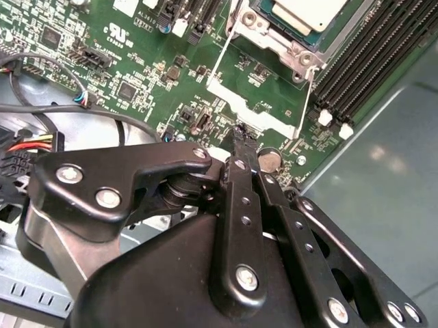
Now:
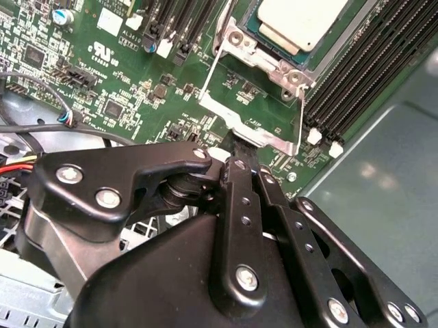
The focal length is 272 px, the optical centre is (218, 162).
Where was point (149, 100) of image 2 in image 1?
[162, 82]
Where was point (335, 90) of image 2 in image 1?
[346, 72]
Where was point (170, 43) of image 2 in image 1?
[185, 23]
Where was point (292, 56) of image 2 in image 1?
[304, 37]
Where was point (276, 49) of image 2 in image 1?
[288, 30]
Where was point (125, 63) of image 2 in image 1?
[140, 45]
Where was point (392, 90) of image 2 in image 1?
[402, 72]
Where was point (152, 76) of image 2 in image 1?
[166, 58]
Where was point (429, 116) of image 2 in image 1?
out of view
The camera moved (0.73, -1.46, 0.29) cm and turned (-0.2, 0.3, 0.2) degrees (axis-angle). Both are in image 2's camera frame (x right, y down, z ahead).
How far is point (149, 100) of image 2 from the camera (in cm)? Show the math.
Match in image 1: (162, 82)
Lens distortion: small
With the camera's turn undone = (162, 82) rotated by (0.2, -0.3, -0.2) degrees = (160, 81)
Disparity in y = 81 - 100 = -19 px
Pixels from centre = 81 - 162 = -81 px
Depth = (focal length × move down - pixels from centre × move ahead) / disparity = (272 × (-1.46) - (-81) × 0.29) / (-19) = (-397.12 - (-23.49)) / (-19) = -373.63 / (-19) = 19.7 cm
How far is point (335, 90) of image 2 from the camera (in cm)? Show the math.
Match in image 1: (346, 72)
Lens distortion: small
With the camera's turn undone = (346, 72) rotated by (0.2, -0.3, -0.2) degrees = (344, 71)
Disparity in y = 71 - 90 = -19 px
Pixels from centre = 71 - 162 = -91 px
Depth = (focal length × move down - pixels from centre × move ahead) / disparity = (272 × (-1.46) - (-91) × 0.29) / (-19) = (-397.12 - (-26.39)) / (-19) = -370.73 / (-19) = 19.5 cm
